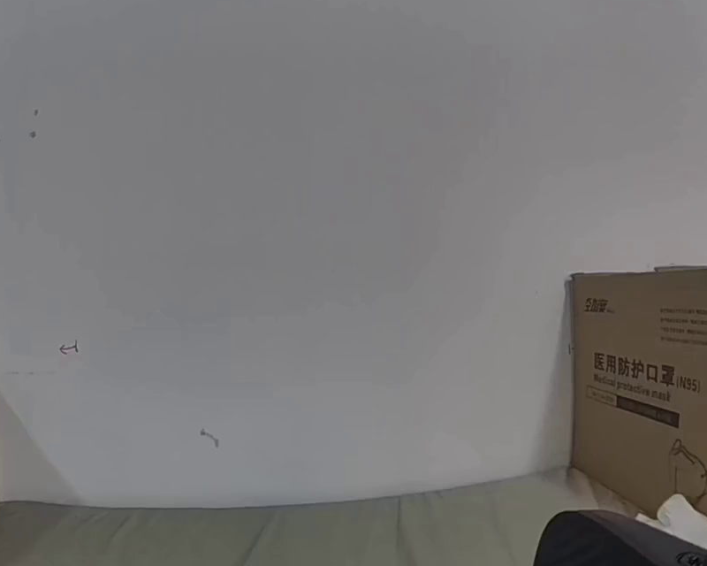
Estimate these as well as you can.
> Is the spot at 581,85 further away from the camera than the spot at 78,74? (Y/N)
Y
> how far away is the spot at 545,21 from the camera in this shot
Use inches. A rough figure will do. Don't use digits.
fifty inches
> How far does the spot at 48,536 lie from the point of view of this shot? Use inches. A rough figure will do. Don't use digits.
thirty-three inches
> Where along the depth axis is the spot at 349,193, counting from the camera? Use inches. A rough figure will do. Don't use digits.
forty-six inches
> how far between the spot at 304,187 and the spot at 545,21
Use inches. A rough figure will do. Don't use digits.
thirty-four inches
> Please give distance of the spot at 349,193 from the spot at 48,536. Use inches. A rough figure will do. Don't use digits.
forty-one inches
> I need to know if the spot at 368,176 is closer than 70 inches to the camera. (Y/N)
Y
